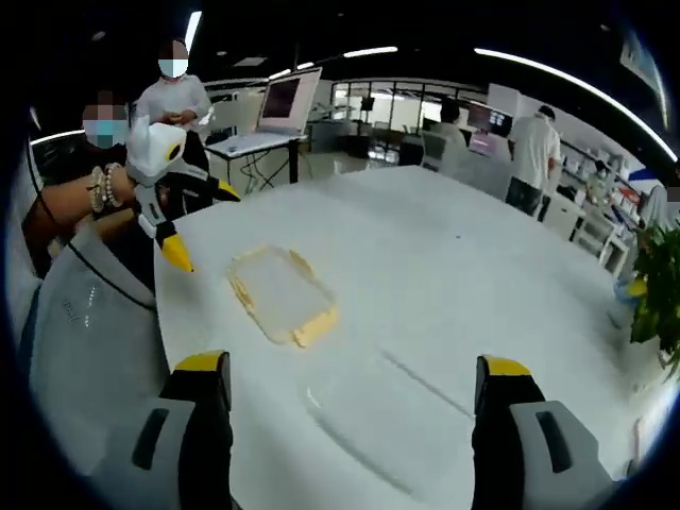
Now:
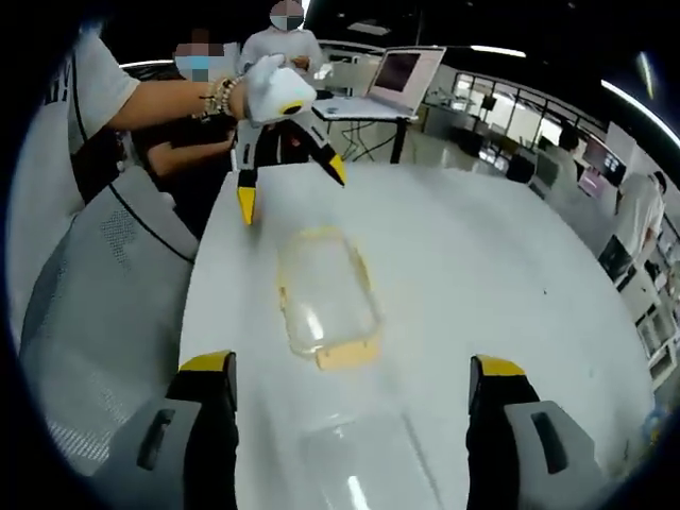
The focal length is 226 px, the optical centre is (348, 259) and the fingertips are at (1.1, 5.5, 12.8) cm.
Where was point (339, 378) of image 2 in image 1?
[318, 348]
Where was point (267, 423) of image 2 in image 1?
[270, 403]
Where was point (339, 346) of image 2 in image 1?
[309, 322]
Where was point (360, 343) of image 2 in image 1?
[325, 314]
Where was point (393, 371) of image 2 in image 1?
[360, 327]
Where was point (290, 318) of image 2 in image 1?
[259, 318]
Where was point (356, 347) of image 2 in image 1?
[322, 318]
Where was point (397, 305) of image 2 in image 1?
[341, 281]
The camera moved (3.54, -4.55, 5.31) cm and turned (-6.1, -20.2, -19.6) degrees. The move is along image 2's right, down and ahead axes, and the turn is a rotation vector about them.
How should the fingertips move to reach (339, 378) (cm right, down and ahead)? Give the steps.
Match in image 1: (318, 348)
Lens distortion: too large to triangulate
Depth ≈ 20.1 cm
Right of the camera ≈ -0.9 cm
Down from the camera ≈ 11.9 cm
Offset = (right, down, depth) - fingertips = (-0.9, 11.9, 20.1) - (1.1, 5.5, 12.8) = (-2.0, 6.4, 7.3) cm
Between the fingers? no
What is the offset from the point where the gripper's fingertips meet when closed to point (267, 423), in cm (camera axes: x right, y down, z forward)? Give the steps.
Match in image 1: (270, 403)
Lens distortion: too large to triangulate
Depth ≈ 15.8 cm
Right of the camera ≈ -7.6 cm
Down from the camera ≈ 15.3 cm
Offset = (right, down, depth) - fingertips = (-7.6, 15.3, 15.8) - (1.1, 5.5, 12.8) = (-8.7, 9.8, 3.0) cm
Between the fingers? no
